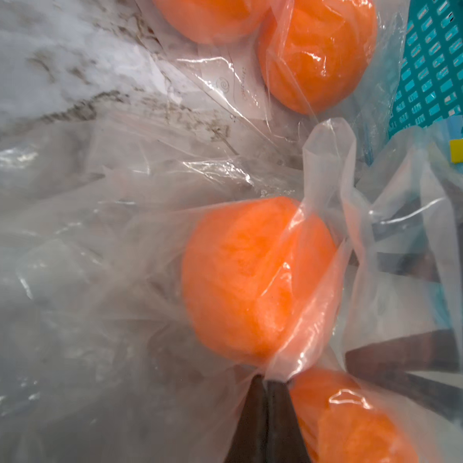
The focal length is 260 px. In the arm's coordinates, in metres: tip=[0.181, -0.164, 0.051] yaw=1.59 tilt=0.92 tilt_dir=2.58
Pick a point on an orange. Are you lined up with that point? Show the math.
Orange: pixel (317, 41)
Where the gripper would land if lowered straight down: (222, 370)
Offset right in the image ≈ 0.025 m
Offset up in the image ≈ 0.162 m
Image right, in the arm's axes = (cos(yaw), sin(yaw)) = (cos(1.59), sin(1.59)) = (-0.019, 1.000)
Image up, in the arm's axes = (-sin(yaw), cos(yaw)) = (-1.000, -0.019)
Move = offset right · image right + offset up · image up = 0.025 · (-0.019, 1.000) + 0.162 · (-1.000, -0.019) = (-0.162, 0.022) m
Goal = tip + move = (0.181, -0.164) + (-0.162, 0.022) = (0.019, -0.142) m
Length of the move = √((-0.162)² + 0.022²) = 0.163 m
Lined up (within 0.02 m)? 0.163 ≥ 0.02, so no
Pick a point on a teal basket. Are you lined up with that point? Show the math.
Teal basket: pixel (443, 89)
Where the gripper would land if lowered straight down: (222, 370)
Offset right in the image ≈ 0.154 m
Offset up in the image ≈ 0.189 m
Image right, in the arm's axes = (cos(yaw), sin(yaw)) = (cos(1.59), sin(1.59)) = (-0.019, 1.000)
Image up, in the arm's axes = (-sin(yaw), cos(yaw)) = (-1.000, -0.019)
Move = offset right · image right + offset up · image up = 0.154 · (-0.019, 1.000) + 0.189 · (-1.000, -0.019) = (-0.192, 0.150) m
Goal = tip + move = (0.181, -0.164) + (-0.192, 0.150) = (-0.011, -0.014) m
Length of the move = √((-0.192)² + 0.150²) = 0.244 m
Lined up (within 0.02 m)? 0.244 ≥ 0.02, so no
